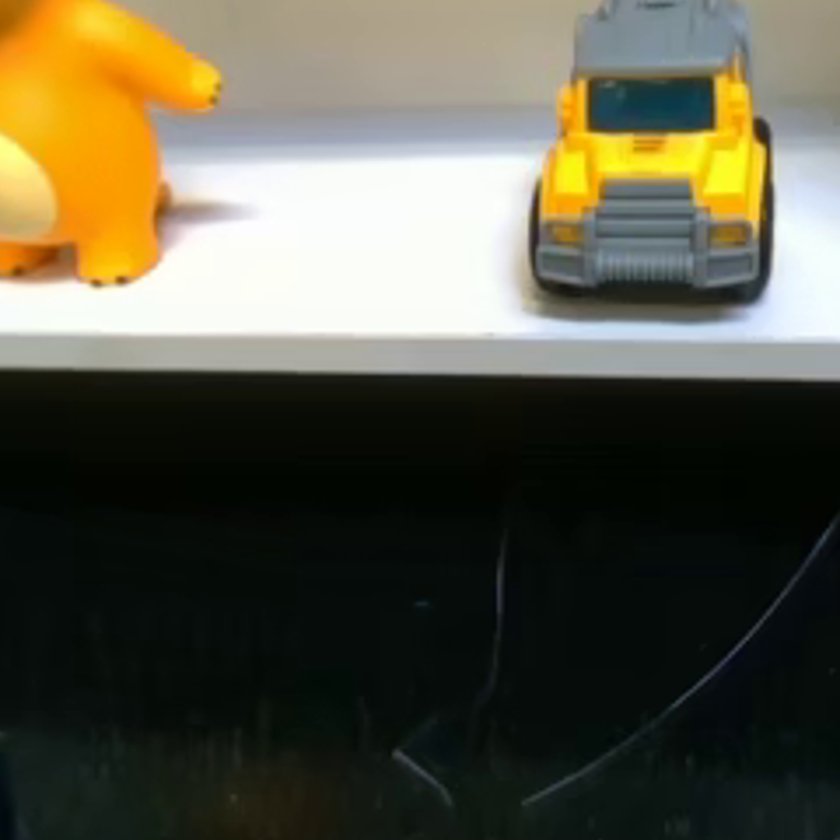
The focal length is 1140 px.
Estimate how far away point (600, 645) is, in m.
0.335
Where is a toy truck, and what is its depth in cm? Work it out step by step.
Location: (656, 197)
Opposite edges: (561, 138), (768, 138)
Size in the image = 768 − 561 = 207 px
Actual size ≈ 5.3 cm
Depth = focal length × actual size / size in the image = 1140 × 5.3 / 207 = 29.2 cm
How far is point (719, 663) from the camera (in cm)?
32.6
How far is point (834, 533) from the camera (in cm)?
37.1
